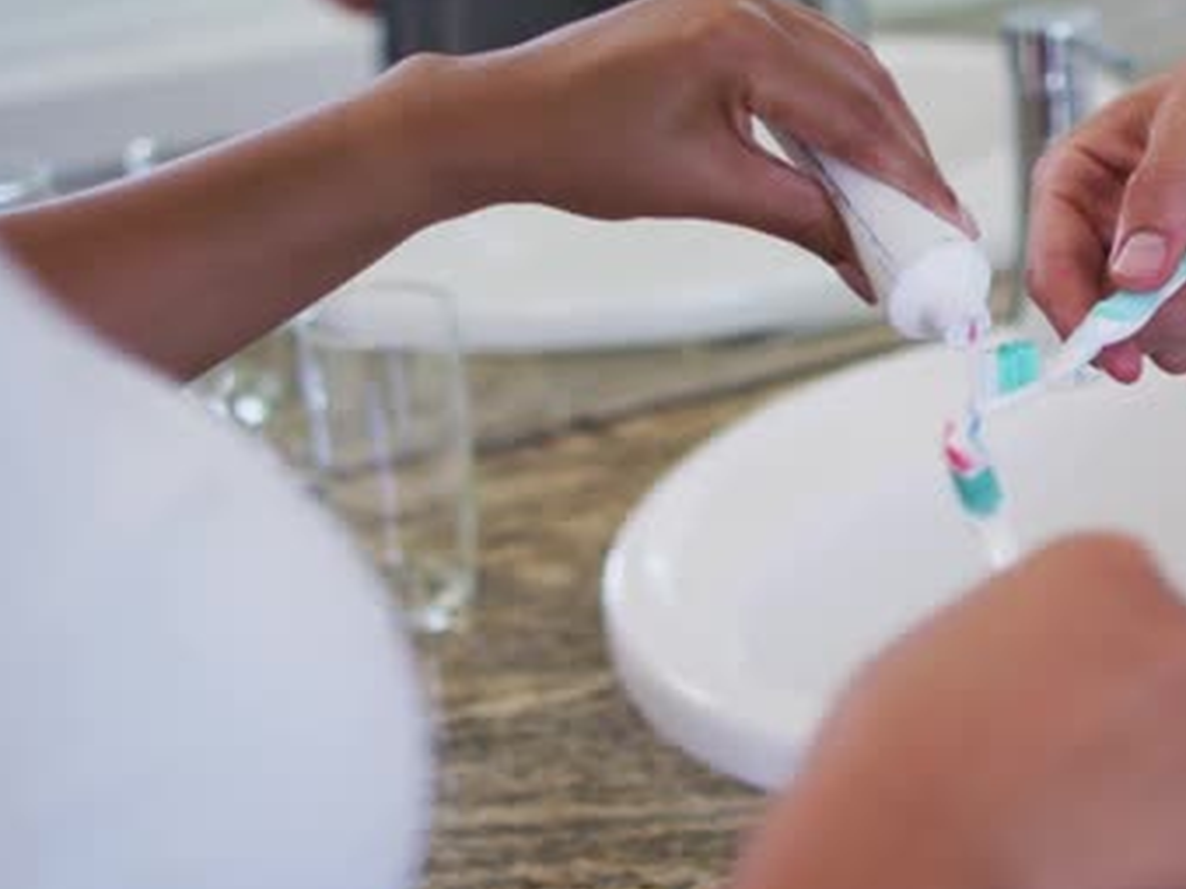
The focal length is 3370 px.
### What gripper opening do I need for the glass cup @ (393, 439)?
0.07 m.

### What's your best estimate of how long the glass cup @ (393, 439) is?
0.14 m.

